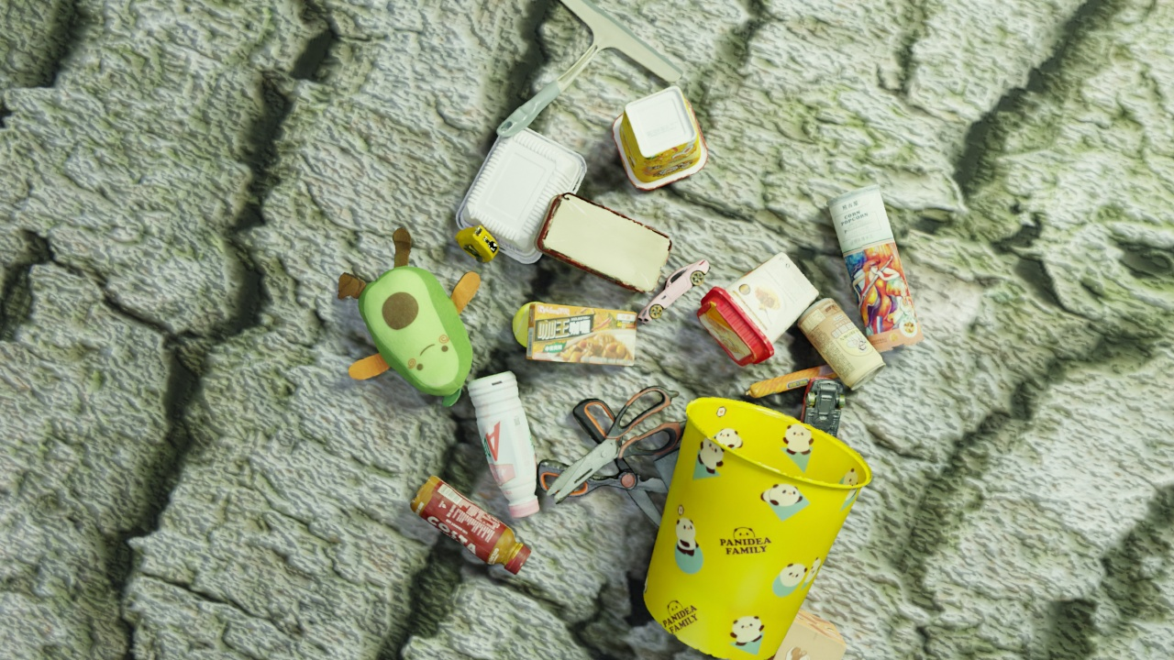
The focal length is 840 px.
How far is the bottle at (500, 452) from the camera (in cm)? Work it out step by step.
Endpoints: (488, 375), (526, 516)
Physical span ~ 20.1 cm
Apparent span = sqrt((526 - 488)**2 + (516 - 375)**2) = 146 px
Depth = focal length * physical span / apparent span = 840 * 20.1 / 146 = 115.6 cm
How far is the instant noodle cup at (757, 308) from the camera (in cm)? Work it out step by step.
Endpoints: (717, 343), (801, 271)
Physical span ~ 14.6 cm
Apparent span = sqrt((801 - 717)**2 + (343 - 271)**2) = 111 px
Depth = focal length * physical span / apparent span = 840 * 14.6 / 111 = 110.5 cm
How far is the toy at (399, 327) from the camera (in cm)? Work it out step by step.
Endpoints: (400, 227), (451, 405)
Physical span ~ 25.5 cm
Apparent span = sqrt((451 - 400)**2 + (405 - 227)**2) = 185 px
Depth = focal length * physical span / apparent span = 840 * 25.5 / 185 = 115.8 cm
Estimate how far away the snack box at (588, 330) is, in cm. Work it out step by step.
Endpoints: (527, 331), (635, 340)
Physical span ~ 14.7 cm
Apparent span = sqrt((635 - 527)**2 + (340 - 331)**2) = 108 px
Depth = focal length * physical span / apparent span = 840 * 14.7 / 108 = 114.3 cm
